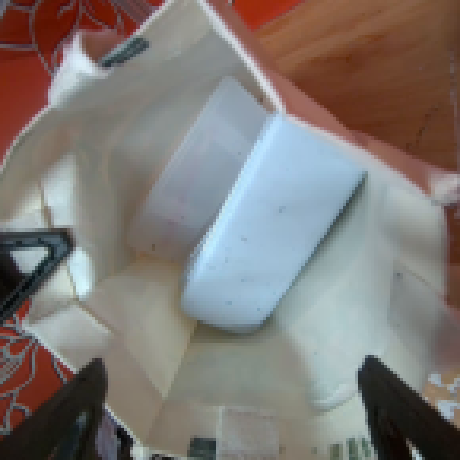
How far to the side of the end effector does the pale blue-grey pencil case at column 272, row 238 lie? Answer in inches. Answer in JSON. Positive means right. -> {"right_in": 1.3}
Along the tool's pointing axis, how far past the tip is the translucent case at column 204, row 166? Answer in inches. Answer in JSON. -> {"result_in": 7.7}
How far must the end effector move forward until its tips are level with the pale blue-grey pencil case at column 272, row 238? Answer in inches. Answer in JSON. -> {"result_in": 5.3}
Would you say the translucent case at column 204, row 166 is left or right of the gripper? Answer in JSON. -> {"result": "left"}
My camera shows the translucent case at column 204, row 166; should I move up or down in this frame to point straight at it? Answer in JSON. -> {"result": "up"}
